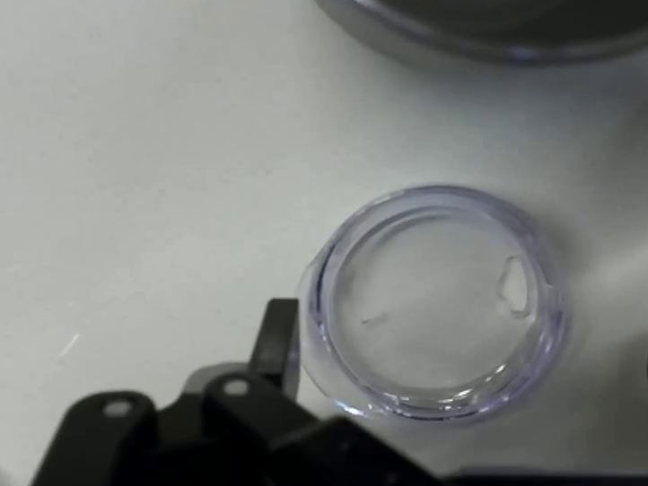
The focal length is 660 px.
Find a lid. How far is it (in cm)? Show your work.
Position in the image: (478, 322)
Endpoints: (435, 186), (435, 420)
Size in the image = 420 − 186 = 234 px
True size ≈ 7.6 cm
Depth = focal length × true size / size in the image = 660 × 7.6 / 234 = 21.4 cm
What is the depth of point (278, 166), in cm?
19.6
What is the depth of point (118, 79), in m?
0.191
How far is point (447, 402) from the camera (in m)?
0.212
